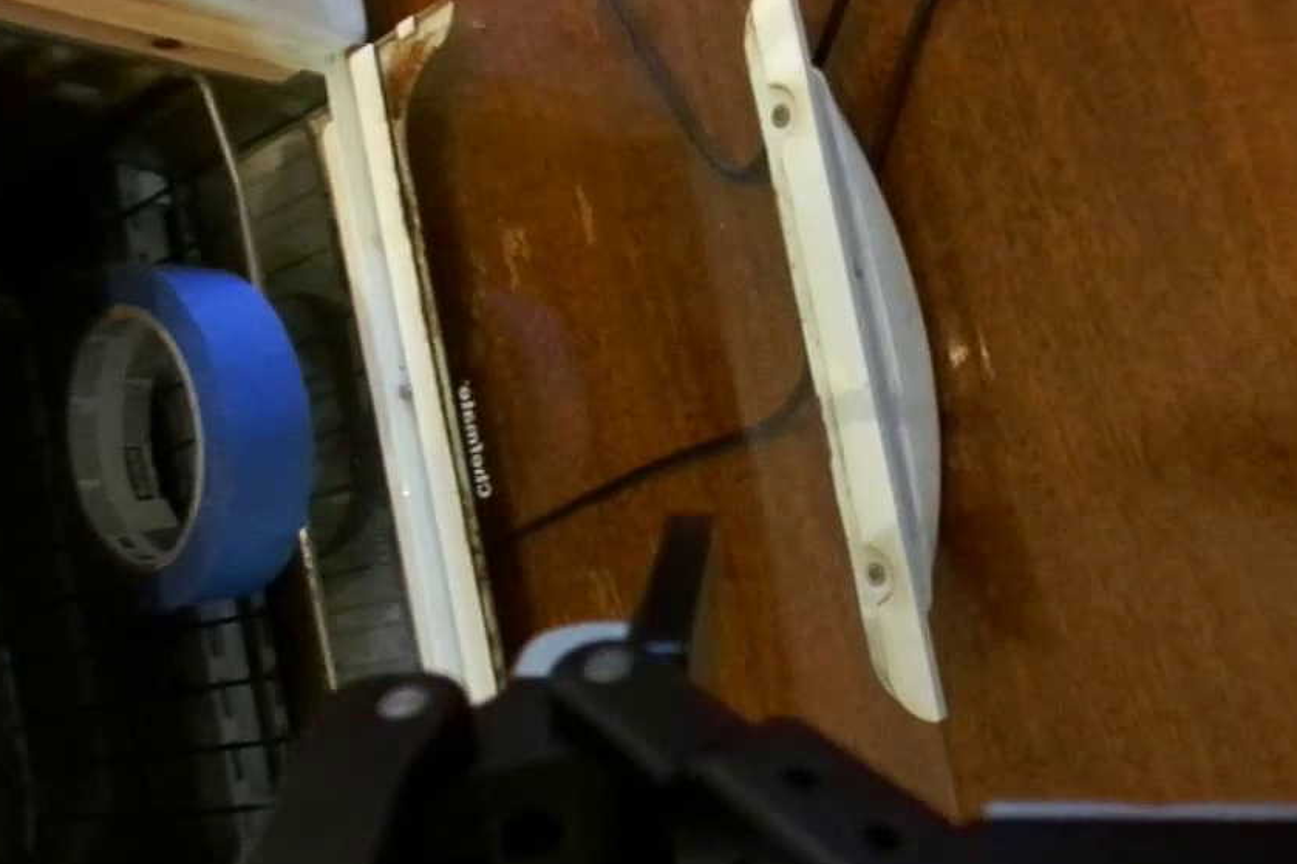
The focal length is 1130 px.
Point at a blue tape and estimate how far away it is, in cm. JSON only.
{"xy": [207, 308], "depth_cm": 32.6}
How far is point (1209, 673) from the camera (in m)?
0.277
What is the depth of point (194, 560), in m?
0.332
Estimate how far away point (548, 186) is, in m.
0.377
